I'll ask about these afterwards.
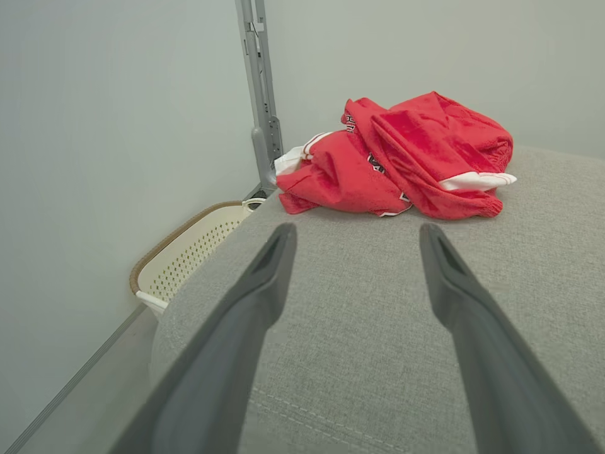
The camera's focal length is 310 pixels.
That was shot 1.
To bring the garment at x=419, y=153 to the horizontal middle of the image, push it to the left.
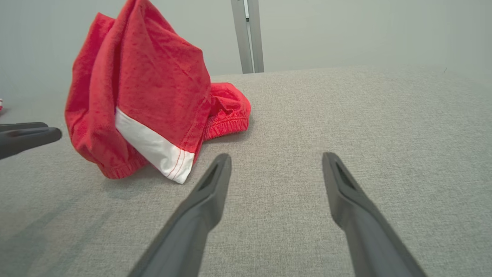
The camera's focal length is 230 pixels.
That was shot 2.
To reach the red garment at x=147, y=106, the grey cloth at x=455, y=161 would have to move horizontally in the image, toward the left.
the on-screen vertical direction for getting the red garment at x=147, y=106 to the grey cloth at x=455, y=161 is down
